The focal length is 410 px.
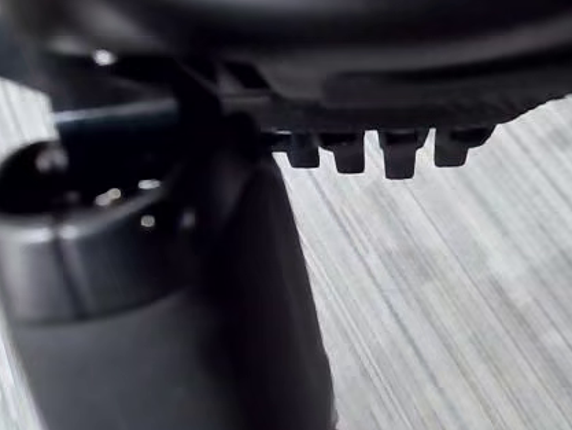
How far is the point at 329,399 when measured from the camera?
84mm

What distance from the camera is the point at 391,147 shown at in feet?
0.369

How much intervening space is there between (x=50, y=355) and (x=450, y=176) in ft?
2.249

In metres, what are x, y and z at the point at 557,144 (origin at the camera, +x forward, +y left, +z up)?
(0.565, -0.396, 0.101)

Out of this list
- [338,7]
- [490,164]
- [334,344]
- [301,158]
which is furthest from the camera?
[334,344]

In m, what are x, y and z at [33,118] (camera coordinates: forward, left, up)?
(1.362, 0.767, 0.295)

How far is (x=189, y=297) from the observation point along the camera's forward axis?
52 millimetres

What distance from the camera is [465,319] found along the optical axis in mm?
683

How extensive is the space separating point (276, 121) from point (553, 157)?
639mm

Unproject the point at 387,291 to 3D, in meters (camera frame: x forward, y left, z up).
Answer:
(0.760, -0.188, -0.144)

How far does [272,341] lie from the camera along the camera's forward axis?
0.206ft

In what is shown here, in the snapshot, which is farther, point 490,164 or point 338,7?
point 490,164

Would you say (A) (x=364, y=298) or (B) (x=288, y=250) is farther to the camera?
(A) (x=364, y=298)

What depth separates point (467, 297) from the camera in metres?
0.677

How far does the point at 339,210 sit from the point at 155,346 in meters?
0.754

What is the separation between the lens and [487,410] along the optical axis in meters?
0.683

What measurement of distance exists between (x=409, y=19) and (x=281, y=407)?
5.7 centimetres

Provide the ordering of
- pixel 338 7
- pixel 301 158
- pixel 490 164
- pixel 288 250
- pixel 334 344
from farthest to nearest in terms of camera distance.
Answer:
pixel 334 344
pixel 490 164
pixel 301 158
pixel 288 250
pixel 338 7

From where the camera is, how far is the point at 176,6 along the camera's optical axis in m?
0.049

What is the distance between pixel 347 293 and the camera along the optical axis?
2.660ft

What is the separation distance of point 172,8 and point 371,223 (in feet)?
2.403

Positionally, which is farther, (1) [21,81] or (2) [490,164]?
(2) [490,164]
